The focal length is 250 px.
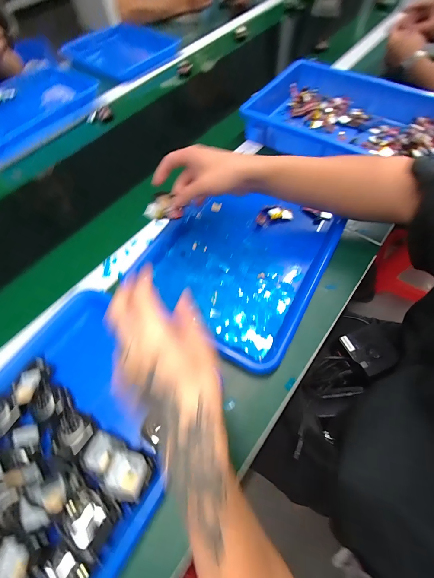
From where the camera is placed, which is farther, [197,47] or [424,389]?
[197,47]

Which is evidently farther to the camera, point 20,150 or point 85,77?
point 85,77

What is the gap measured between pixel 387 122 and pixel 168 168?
0.485 m

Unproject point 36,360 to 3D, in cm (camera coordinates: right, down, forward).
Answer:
(-23.6, 9.4, 32.9)

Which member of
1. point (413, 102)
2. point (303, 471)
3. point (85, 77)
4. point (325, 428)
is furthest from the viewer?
point (85, 77)

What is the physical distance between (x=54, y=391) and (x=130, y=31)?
99.2 centimetres

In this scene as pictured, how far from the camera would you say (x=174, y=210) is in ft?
1.203

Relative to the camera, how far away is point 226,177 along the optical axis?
1.056 feet

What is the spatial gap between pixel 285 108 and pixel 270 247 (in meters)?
0.382

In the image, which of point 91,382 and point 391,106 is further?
point 391,106

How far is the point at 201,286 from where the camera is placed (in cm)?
37.7

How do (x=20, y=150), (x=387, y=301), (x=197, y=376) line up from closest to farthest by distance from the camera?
(x=197, y=376)
(x=20, y=150)
(x=387, y=301)

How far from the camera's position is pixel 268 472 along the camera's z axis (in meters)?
0.458

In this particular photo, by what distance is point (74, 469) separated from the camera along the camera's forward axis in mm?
266

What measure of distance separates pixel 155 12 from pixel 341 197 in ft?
3.323

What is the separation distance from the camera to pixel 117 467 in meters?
0.268

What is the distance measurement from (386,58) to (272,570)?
3.252 ft

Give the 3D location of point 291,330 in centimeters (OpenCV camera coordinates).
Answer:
(10.2, 5.7, 34.1)

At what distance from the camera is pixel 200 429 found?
0.177 metres

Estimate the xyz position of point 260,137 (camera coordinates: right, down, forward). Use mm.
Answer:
(89, -309, 509)

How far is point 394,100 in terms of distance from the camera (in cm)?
50.8

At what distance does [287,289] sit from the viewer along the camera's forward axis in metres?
0.370

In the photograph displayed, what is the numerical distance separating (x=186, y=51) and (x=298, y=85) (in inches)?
18.42
